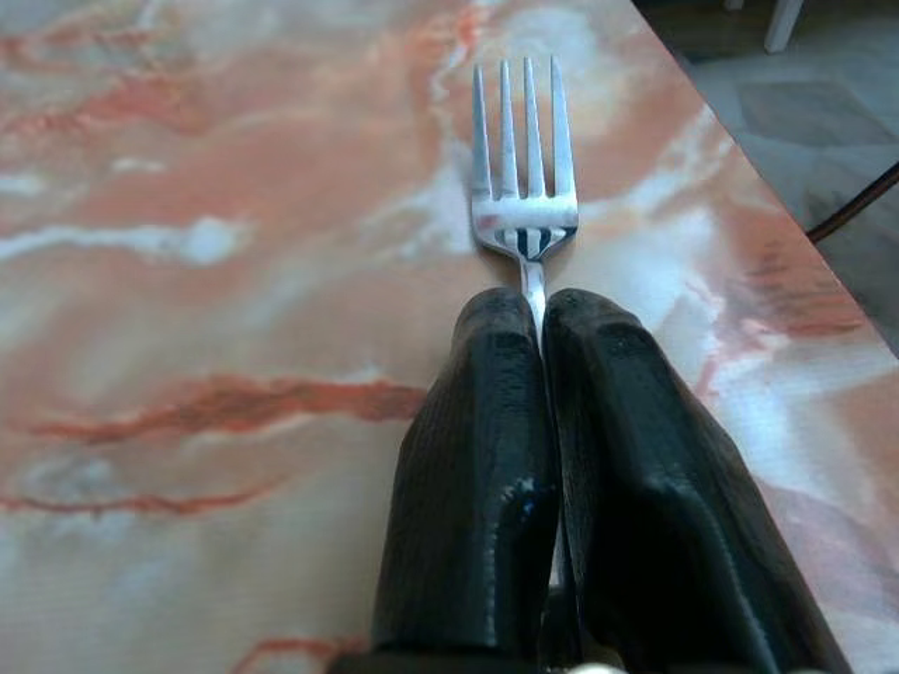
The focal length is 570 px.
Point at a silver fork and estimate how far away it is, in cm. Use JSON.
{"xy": [526, 228], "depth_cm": 12.6}
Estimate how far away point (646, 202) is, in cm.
12.6
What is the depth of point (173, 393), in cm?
10.9
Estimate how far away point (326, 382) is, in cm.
10.7
